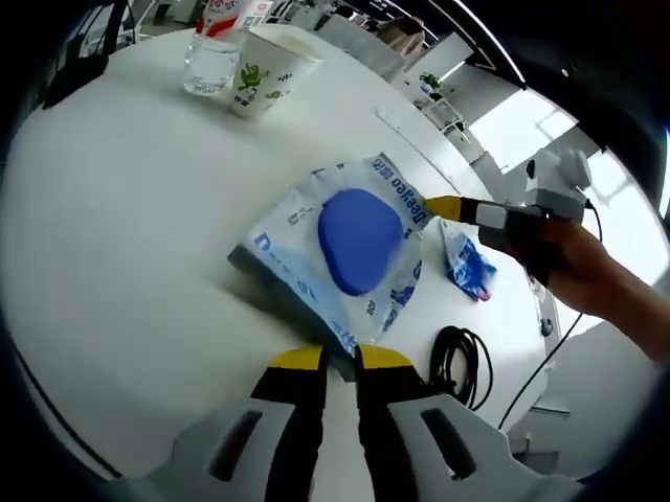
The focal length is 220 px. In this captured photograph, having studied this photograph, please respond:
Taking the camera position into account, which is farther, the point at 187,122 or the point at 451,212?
the point at 451,212

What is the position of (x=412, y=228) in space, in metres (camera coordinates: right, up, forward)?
(0.074, 0.022, 0.221)

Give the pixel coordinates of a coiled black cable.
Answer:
[461,361]

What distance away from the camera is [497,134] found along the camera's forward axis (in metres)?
2.72

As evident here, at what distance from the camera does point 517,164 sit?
89.97 inches

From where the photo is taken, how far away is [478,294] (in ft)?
0.95

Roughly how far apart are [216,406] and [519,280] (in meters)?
1.02

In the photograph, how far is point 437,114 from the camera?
8.340 feet

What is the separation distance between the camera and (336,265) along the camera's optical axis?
0.14 metres

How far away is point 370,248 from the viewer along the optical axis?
0.17m

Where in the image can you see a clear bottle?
[209, 58]

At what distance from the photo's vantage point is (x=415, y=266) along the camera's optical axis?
0.20m

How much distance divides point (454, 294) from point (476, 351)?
0.08 meters

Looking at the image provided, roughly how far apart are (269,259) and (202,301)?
0.147 feet

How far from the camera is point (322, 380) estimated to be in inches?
3.21

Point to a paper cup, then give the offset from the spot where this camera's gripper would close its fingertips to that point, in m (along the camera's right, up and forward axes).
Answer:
(267,68), offset (-0.055, 0.190, -0.003)

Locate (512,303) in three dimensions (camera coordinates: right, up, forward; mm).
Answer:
(483, -154, 475)

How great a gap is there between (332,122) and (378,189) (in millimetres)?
120

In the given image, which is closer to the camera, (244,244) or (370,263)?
(244,244)

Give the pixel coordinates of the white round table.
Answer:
[136, 230]
